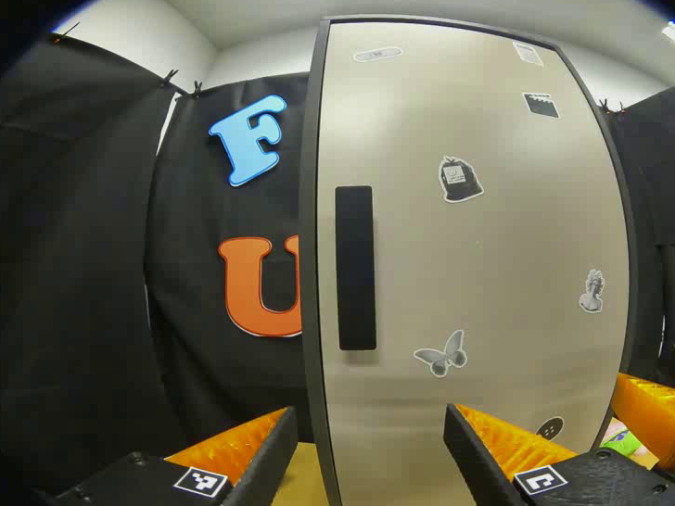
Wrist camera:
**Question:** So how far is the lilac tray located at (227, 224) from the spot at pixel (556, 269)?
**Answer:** No lilac tray visible.

**Question:** How far is the spot at pixel (587, 145) located from the spot at pixel (621, 265)?
**Answer:** 16.8 cm.

**Question:** Give a pixel on the pale beige door, and its distance along the optical axis in cm.
**Answer:** (471, 269), 23.9 cm

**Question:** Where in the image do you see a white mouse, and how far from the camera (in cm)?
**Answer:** No white mouse in view.

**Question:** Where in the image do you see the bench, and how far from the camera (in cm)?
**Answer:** No bench in this image.

**Question:** Between the spot at pixel (387, 211) and the spot at pixel (539, 331), how far is it?
**Answer:** 19.4 cm.

